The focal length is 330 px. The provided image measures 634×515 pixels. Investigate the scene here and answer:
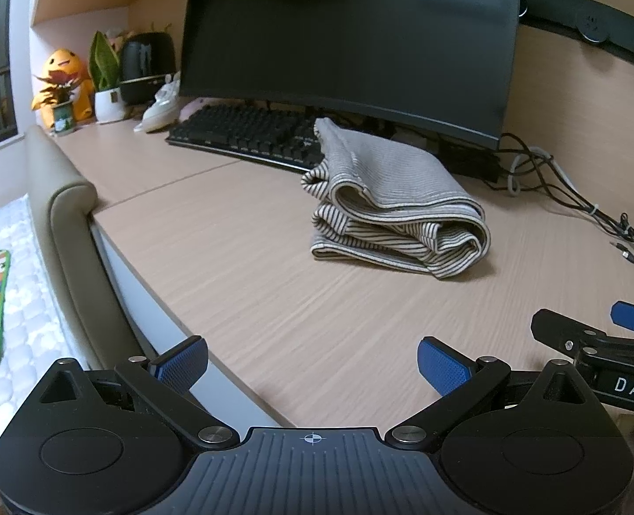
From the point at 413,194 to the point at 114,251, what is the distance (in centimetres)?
29.9

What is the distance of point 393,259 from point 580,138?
0.492 meters

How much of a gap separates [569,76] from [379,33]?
1.238 ft

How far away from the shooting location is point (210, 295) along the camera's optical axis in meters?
0.241

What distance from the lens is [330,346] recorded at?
8.15 inches

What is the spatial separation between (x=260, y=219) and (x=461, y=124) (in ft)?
0.853

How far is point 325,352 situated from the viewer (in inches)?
7.98

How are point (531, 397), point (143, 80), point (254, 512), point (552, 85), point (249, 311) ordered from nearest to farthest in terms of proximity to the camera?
point (254, 512) < point (531, 397) < point (249, 311) < point (552, 85) < point (143, 80)

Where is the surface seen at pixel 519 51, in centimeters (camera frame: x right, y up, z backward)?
(38.3, 38.5, -43.9)

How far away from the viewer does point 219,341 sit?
0.205 m

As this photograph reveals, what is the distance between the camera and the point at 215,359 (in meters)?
0.198

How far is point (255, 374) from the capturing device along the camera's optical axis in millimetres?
187

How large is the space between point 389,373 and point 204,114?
602mm

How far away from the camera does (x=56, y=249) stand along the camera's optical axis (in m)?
0.330

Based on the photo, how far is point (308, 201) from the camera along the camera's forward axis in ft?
1.233

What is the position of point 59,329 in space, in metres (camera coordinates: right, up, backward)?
(-0.537, -0.153, -0.519)

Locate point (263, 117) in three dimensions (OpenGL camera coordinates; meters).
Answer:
(-0.092, 0.243, -0.531)

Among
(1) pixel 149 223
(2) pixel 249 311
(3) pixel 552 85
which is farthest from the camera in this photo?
(3) pixel 552 85

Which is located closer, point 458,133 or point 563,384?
point 563,384

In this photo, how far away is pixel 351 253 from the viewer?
0.267 metres

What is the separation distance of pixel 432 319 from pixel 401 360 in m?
0.047

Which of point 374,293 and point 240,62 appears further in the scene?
point 240,62
